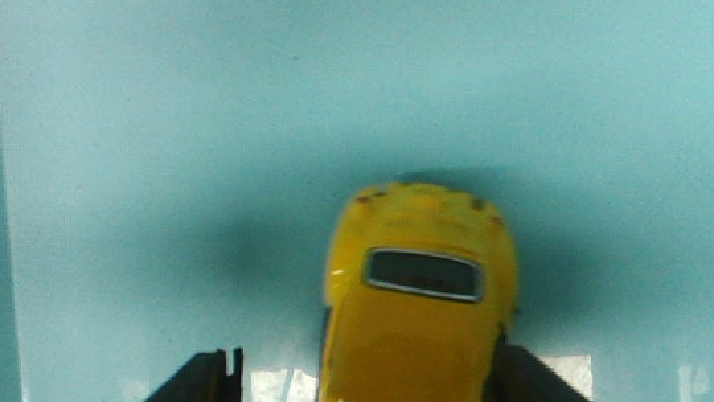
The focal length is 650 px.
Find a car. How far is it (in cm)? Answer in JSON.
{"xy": [421, 273], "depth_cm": 13.6}
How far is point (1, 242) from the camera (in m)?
0.182
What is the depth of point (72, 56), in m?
0.190
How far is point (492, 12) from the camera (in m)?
0.179
